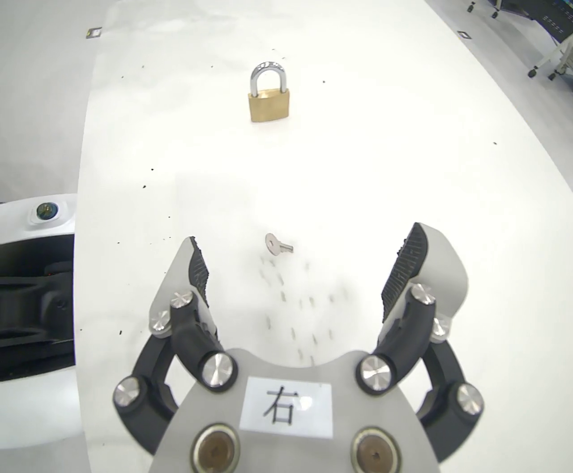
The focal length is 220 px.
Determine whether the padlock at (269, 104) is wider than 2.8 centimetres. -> yes
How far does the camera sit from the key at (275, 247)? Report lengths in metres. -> 0.191 metres
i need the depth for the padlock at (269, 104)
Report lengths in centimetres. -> 22.8 centimetres
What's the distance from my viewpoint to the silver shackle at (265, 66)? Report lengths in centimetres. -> 19.3 centimetres
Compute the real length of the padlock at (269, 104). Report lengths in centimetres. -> 5.8 centimetres
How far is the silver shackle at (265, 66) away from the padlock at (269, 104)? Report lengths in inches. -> 1.5 inches
